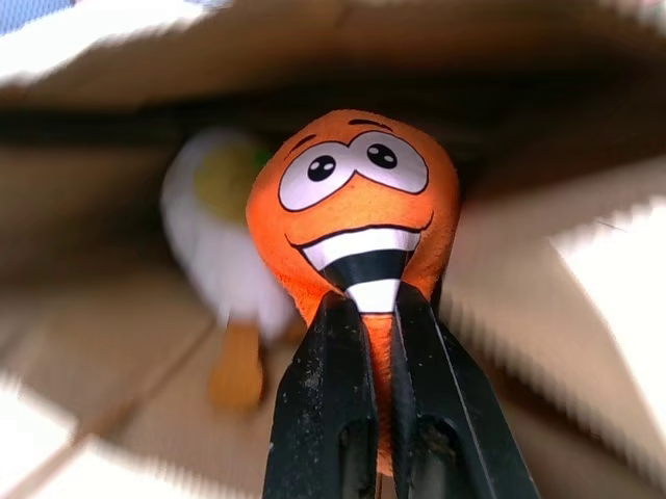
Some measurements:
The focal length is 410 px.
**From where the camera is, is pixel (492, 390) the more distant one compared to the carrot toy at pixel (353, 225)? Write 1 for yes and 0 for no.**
0

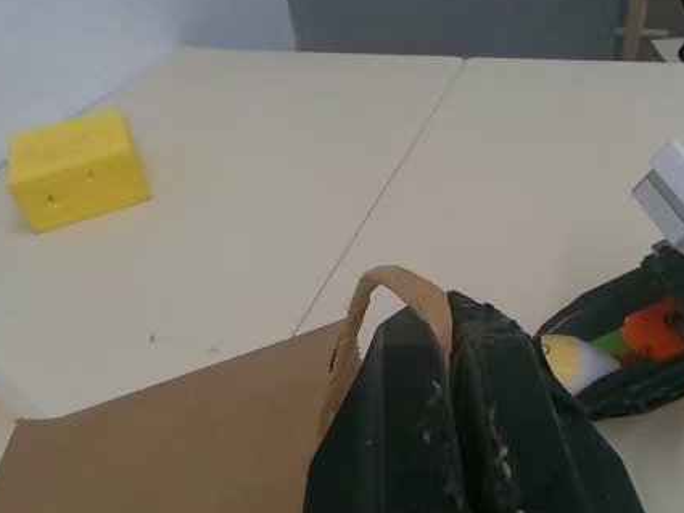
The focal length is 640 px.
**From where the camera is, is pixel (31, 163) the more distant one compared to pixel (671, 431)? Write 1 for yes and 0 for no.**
1

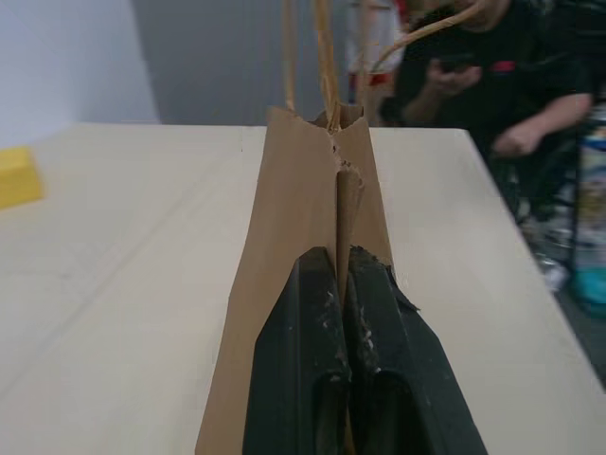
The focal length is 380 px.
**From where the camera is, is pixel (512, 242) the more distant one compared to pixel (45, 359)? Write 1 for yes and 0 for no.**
1

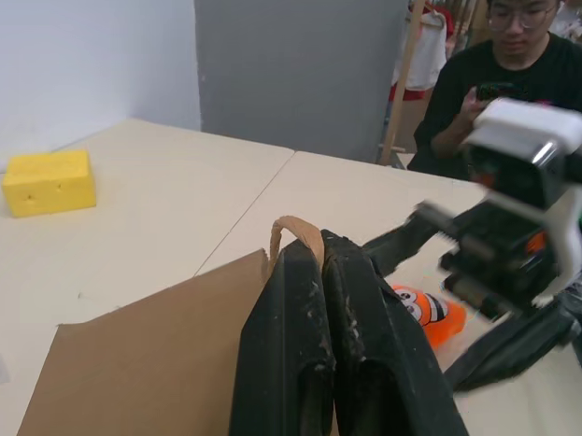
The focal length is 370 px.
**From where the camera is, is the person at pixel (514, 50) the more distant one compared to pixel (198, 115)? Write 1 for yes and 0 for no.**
0

